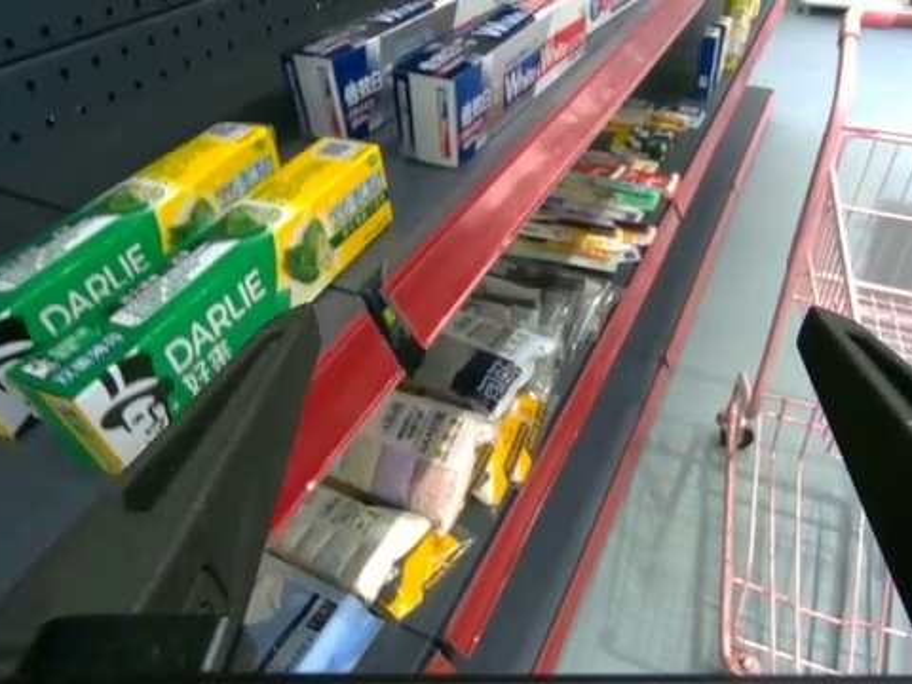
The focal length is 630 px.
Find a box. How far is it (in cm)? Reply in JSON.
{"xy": [118, 379], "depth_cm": 21.1}
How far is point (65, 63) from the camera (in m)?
0.44
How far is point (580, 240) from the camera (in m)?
1.02
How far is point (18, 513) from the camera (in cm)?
22.0
